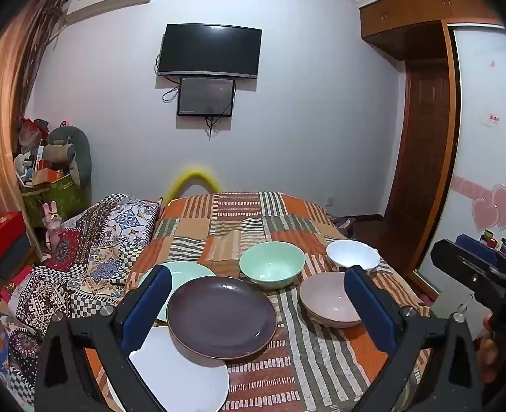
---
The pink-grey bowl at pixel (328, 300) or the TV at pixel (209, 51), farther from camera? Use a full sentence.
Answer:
Comparing the pink-grey bowl at pixel (328, 300) with the TV at pixel (209, 51), the object at greater depth is the TV.
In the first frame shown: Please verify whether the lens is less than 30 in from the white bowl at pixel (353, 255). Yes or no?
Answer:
yes
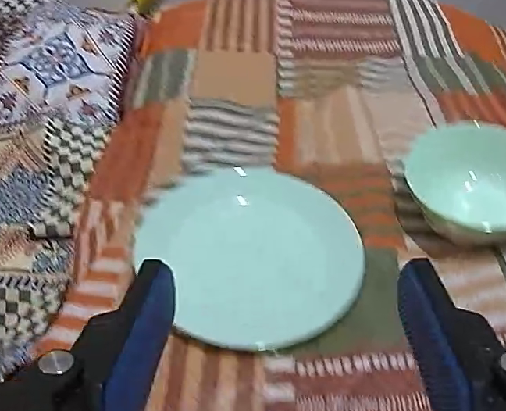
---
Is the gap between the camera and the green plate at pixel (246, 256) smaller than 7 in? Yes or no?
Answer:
no
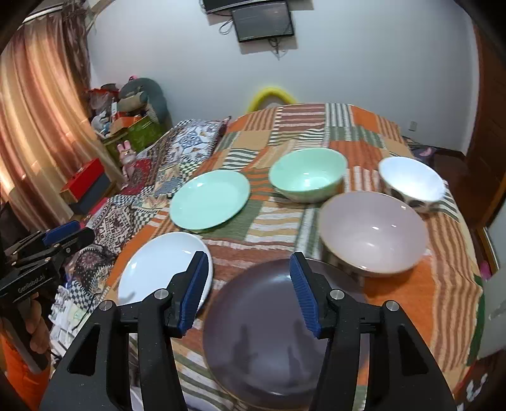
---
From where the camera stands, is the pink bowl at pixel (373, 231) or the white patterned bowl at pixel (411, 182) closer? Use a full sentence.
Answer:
Of the pink bowl at pixel (373, 231) and the white patterned bowl at pixel (411, 182), the shallower in depth is the pink bowl.
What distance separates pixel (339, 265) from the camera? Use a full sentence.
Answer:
The camera depth at pixel (339, 265) is 9.1 in.
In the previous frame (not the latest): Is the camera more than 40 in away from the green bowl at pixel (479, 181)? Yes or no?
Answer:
no
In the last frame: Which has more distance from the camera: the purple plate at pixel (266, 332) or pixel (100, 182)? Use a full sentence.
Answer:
Of pixel (100, 182) and the purple plate at pixel (266, 332), the more remote from the camera is pixel (100, 182).
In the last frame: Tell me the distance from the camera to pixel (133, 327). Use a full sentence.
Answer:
The camera depth at pixel (133, 327) is 2.4 in.
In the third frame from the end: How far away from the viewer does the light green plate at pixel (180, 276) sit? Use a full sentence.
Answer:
From the lens, the light green plate at pixel (180, 276) is about 17.5 in away.
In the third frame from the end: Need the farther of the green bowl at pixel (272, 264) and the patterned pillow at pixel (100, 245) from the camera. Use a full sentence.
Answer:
Of the green bowl at pixel (272, 264) and the patterned pillow at pixel (100, 245), the more distant from the viewpoint is the patterned pillow.
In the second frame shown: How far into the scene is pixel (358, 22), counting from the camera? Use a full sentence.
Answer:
The distance between the lens and pixel (358, 22) is 29.6 in.
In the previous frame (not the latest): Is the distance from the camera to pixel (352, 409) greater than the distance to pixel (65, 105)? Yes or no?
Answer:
no
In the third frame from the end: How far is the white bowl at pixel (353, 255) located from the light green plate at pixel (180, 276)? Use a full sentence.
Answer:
As the crow flies, the white bowl at pixel (353, 255) to the light green plate at pixel (180, 276) is 17.5 in.
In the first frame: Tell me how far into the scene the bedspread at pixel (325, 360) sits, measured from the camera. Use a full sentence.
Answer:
The camera is separated from the bedspread at pixel (325, 360) by 9.6 in.
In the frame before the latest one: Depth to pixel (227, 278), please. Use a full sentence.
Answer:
The camera depth at pixel (227, 278) is 15.1 in.
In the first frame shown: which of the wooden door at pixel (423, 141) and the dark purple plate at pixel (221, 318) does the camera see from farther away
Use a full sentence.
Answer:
Between the wooden door at pixel (423, 141) and the dark purple plate at pixel (221, 318), the one lying at greater depth is the wooden door.
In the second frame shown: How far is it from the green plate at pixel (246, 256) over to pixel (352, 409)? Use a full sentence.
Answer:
In the real scene, the green plate at pixel (246, 256) and pixel (352, 409) are separated by 6.2 in, point to point.
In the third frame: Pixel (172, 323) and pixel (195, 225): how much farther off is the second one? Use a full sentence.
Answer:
Pixel (195, 225) sits deeper in the scene than pixel (172, 323), by 11.9 in.
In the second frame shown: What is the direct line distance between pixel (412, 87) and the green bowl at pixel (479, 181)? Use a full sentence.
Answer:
As the crow flies, pixel (412, 87) to the green bowl at pixel (479, 181) is 9.6 in.
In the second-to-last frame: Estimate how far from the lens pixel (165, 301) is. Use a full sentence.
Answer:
The camera is separated from pixel (165, 301) by 4.6 in.
